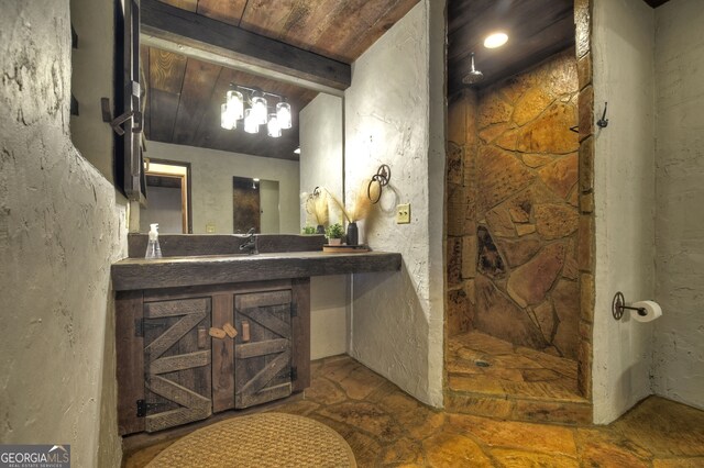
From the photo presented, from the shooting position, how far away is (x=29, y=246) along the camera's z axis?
46 centimetres

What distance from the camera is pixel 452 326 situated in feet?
8.43

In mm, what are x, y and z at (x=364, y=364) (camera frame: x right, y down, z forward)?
(95, 976, 2230)

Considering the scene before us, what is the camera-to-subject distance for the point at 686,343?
1670mm

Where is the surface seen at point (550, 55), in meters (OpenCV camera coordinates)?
(1.47, -1.33, 2.21)

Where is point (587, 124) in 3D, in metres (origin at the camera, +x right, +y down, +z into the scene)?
(1.19, -0.55, 1.51)

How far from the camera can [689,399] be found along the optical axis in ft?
5.42

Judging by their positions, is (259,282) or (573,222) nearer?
(259,282)

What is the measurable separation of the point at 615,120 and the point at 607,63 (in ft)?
0.95

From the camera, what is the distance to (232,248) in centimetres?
196

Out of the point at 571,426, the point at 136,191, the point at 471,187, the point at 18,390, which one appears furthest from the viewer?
the point at 471,187

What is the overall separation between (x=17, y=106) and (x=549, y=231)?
2704mm

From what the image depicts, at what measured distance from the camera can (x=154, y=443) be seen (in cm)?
140

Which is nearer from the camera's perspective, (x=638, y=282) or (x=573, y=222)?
(x=638, y=282)

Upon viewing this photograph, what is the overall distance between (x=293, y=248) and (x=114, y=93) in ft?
4.30

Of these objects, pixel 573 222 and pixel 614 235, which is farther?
pixel 573 222

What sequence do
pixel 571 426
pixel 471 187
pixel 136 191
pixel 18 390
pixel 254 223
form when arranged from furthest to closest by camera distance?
pixel 471 187 → pixel 254 223 → pixel 571 426 → pixel 136 191 → pixel 18 390

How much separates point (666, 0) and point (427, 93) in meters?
1.51

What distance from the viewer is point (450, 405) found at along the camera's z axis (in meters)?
1.65

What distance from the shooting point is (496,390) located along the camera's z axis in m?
1.66

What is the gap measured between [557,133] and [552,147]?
0.34ft

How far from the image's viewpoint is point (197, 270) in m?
1.34

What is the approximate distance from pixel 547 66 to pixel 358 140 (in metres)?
1.53
